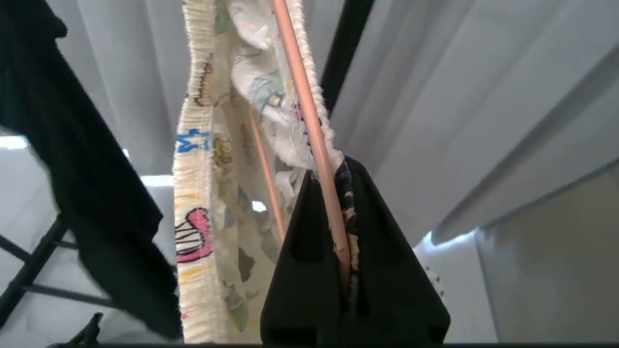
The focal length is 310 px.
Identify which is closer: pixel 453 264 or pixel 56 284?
pixel 56 284

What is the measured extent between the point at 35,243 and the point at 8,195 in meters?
0.21

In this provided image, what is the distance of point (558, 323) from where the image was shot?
3.190 feet

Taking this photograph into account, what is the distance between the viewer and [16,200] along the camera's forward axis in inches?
41.18

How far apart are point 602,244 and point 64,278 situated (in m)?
1.65

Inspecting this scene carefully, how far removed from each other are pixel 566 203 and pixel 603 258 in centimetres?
19.8

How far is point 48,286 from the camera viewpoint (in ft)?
3.07

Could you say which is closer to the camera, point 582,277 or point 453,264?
point 582,277

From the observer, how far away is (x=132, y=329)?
0.93 metres

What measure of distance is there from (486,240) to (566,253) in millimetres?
332

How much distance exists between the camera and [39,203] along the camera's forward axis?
1.06 metres

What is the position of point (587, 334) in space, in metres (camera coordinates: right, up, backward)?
(0.823, -0.474, -0.897)

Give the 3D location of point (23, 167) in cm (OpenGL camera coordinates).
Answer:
(-103.3, 2.3, -110.8)

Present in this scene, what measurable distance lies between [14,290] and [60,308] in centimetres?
13.4

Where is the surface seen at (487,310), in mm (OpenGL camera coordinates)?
(712, -541, -1212)

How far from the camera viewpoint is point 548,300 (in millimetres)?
1015

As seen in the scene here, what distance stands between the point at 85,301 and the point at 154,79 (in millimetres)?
706

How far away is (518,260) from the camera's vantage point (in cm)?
114.7

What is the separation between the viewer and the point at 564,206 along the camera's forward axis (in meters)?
1.03

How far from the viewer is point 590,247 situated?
0.93 m
